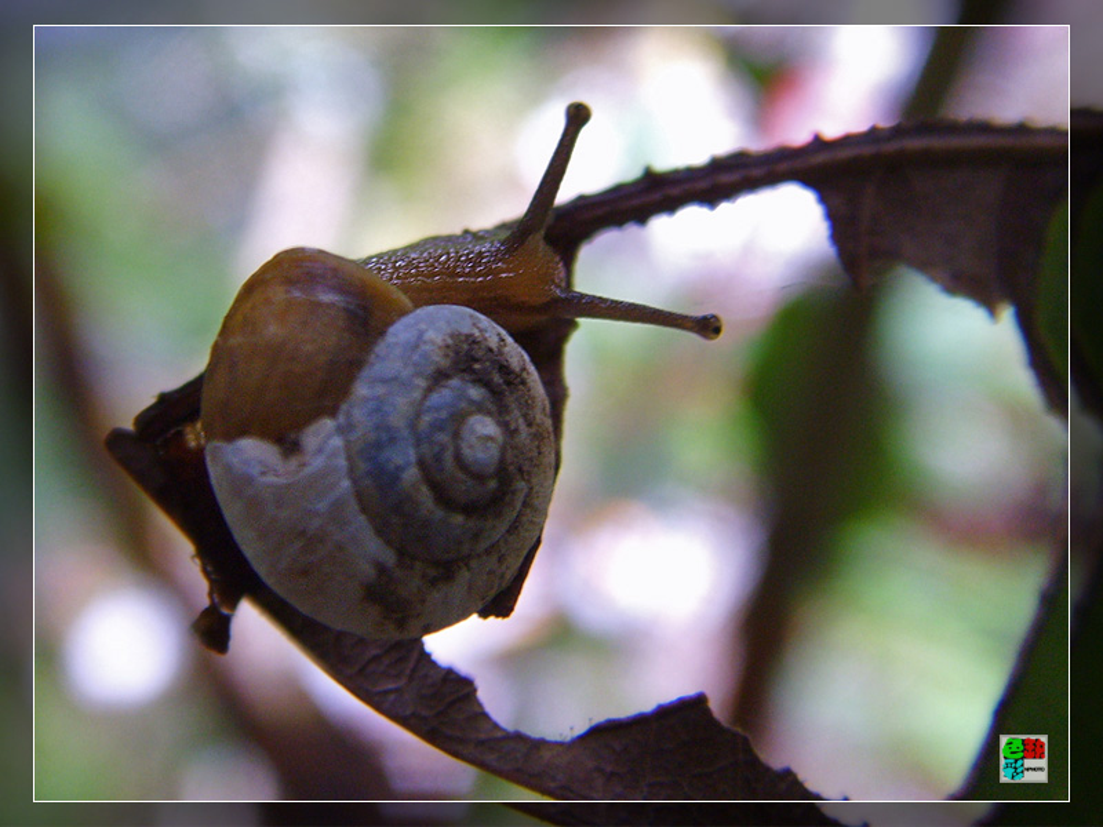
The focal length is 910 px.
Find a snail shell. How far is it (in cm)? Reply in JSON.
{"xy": [389, 472], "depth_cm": 3.9}
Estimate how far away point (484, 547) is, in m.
0.042
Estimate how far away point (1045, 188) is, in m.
0.055
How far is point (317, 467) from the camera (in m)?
0.039
